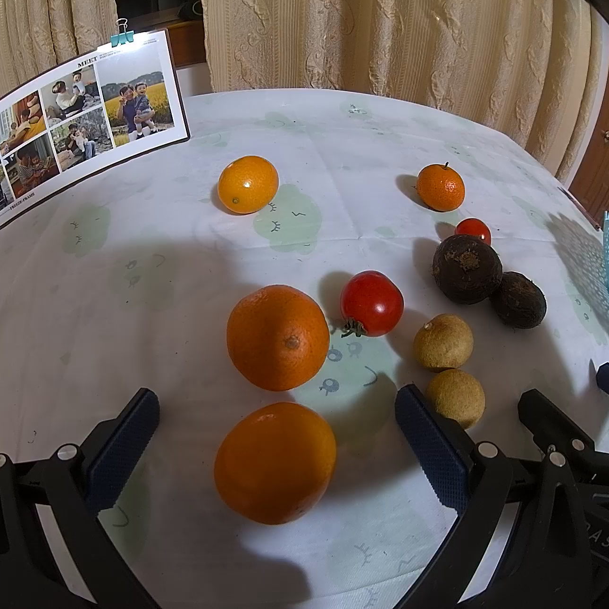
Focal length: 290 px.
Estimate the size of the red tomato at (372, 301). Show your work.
Real span ≈ 2.9 cm
Opposite edges: (372, 270), (372, 336)
Span in the image = 336 - 270 = 66 px
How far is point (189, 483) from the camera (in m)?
0.092
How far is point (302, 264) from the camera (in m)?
0.155
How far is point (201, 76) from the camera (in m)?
0.484
